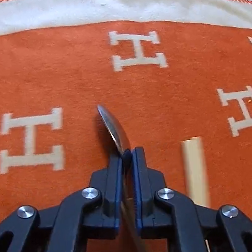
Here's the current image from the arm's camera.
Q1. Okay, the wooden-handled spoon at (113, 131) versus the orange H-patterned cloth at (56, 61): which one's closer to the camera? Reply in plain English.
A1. The wooden-handled spoon sits closer.

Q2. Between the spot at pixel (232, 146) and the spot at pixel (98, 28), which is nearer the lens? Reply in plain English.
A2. The spot at pixel (232, 146) sits closer.

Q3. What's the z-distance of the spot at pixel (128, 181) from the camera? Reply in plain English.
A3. Around 12.7 centimetres.

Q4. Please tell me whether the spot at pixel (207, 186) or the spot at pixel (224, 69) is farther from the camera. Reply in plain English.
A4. The spot at pixel (224, 69) sits farther back.

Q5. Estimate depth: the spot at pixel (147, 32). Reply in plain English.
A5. Looks like 18.0 centimetres.

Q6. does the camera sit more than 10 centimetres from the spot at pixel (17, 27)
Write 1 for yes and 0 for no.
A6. 1

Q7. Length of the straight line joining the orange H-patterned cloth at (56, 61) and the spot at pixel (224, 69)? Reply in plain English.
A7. 15.4 centimetres or so.

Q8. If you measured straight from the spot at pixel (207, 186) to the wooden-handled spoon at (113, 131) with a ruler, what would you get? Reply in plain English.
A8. Around 7.6 centimetres.

